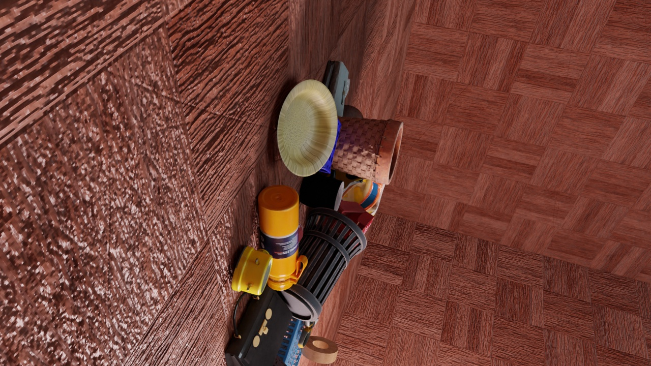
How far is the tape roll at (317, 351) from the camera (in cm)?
120.9
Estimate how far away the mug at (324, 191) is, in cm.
117.8
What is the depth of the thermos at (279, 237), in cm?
92.1
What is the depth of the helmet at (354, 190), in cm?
139.6
